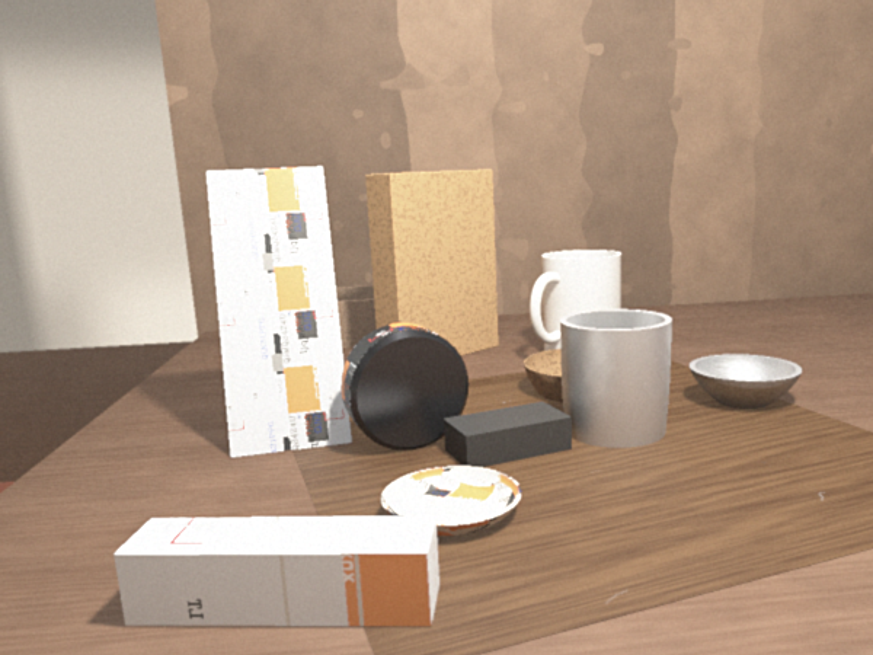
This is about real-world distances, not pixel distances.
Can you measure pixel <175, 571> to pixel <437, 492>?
163 mm.

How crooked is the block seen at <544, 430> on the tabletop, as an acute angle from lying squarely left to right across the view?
20°.

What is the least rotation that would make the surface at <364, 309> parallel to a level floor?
89°.

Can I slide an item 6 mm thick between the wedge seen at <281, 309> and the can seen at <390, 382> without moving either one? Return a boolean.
True

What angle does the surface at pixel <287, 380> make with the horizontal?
69°.

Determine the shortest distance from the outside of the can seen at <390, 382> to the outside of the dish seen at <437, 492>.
63 mm.

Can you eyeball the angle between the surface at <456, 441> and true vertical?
0°.

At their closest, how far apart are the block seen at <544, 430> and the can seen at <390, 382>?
6 mm.

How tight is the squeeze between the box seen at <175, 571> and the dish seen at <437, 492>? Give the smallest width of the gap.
36 mm.

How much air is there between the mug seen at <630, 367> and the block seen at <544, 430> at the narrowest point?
10 mm.

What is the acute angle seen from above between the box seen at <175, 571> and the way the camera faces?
83°.

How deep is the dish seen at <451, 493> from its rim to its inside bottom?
9 mm.

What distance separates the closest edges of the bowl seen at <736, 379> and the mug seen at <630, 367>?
22 mm.

